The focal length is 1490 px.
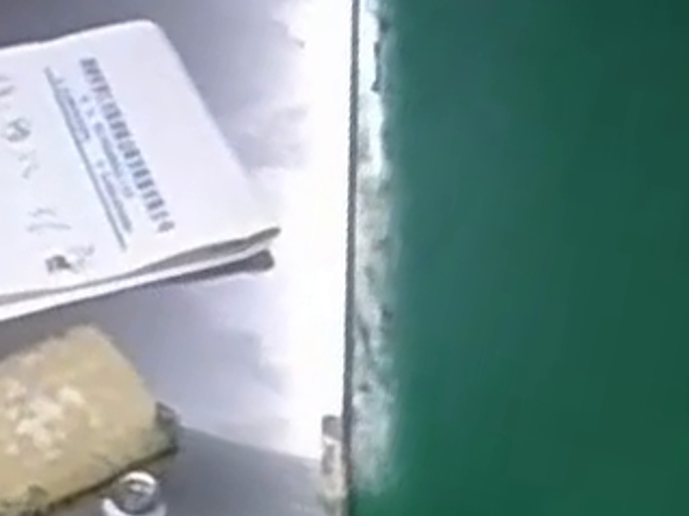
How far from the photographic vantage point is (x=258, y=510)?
454 millimetres

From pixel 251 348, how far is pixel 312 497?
0.211 feet

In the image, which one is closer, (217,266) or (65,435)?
(65,435)

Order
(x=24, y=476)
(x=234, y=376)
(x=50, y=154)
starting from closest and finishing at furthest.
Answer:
(x=24, y=476), (x=234, y=376), (x=50, y=154)

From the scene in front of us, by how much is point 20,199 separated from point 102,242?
3.8 centimetres

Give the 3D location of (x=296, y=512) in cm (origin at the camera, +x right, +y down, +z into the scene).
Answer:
(-1.5, 7.7, 45.3)

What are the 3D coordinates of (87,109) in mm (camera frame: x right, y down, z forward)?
(-98, -57, 560)

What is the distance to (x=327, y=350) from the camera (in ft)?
1.65

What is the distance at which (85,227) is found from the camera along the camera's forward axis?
0.52 m

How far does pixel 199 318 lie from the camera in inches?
20.15

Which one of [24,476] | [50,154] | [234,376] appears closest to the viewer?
[24,476]

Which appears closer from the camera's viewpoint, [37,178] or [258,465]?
[258,465]

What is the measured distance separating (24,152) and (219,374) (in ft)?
0.40

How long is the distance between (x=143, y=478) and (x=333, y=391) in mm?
71

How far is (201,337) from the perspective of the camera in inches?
19.85

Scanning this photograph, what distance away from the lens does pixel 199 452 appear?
1.522 ft

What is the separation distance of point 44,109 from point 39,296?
0.316ft

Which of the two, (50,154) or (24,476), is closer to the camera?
(24,476)

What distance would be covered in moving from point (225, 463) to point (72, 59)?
0.20 metres

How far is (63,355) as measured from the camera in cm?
47.1

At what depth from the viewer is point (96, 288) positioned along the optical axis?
500 mm

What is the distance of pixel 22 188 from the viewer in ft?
1.74

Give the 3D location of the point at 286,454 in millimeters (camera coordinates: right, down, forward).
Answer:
(-18, 61, 468)
